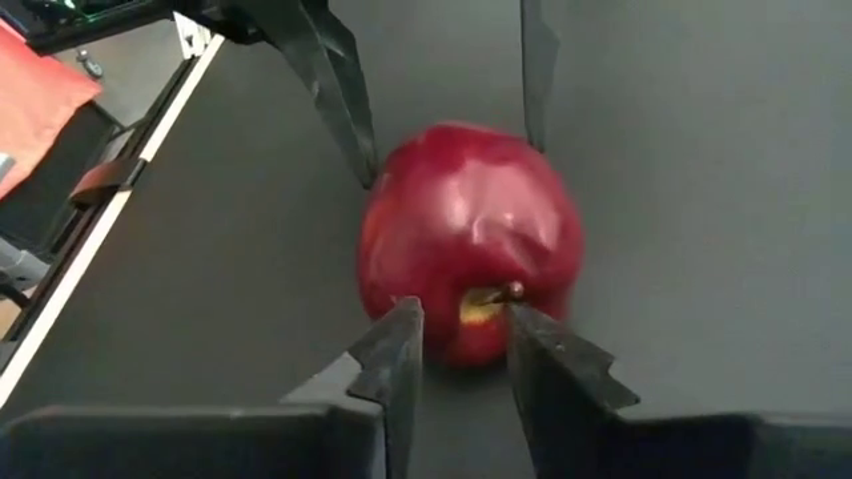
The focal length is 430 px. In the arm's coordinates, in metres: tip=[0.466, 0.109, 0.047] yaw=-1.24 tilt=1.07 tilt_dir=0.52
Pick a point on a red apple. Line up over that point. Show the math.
Red apple: pixel (471, 245)
Spot straight below the gripper: (484, 341)
Offset right in the image ≈ 0.004 m
Offset up in the image ≈ 0.017 m
Image right, in the arm's axes = (cos(yaw), sin(yaw)) = (cos(-1.24), sin(-1.24)) = (0.325, -0.946)
Image up, in the arm's axes = (-sin(yaw), cos(yaw)) = (0.946, 0.325)
Move = offset right * image right + offset up * image up = 0.004 * (0.325, -0.946) + 0.017 * (0.946, 0.325) = (0.017, 0.002) m
New position = tip + move = (0.466, 0.109) + (0.017, 0.002) = (0.483, 0.111) m
Distance to move = sqrt(0.017^2 + 0.002^2) = 0.017 m
Lined up already (within 0.02 m)? 0.017 < 0.02, so yes
